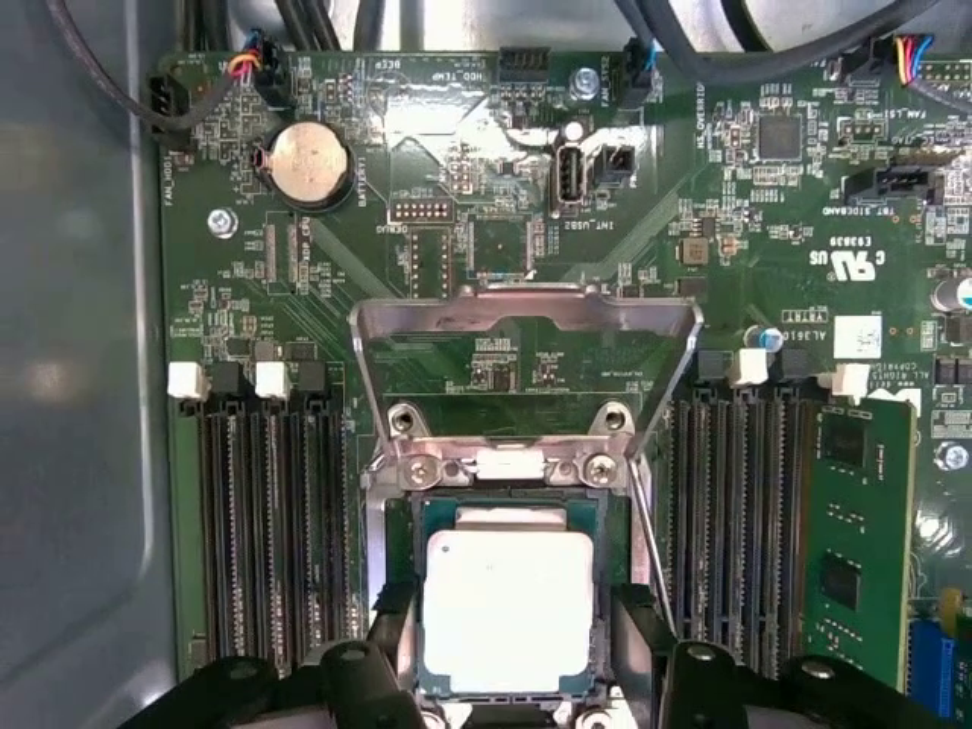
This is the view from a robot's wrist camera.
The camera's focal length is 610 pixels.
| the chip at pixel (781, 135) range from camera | 16 cm |
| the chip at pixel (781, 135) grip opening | 1 cm |
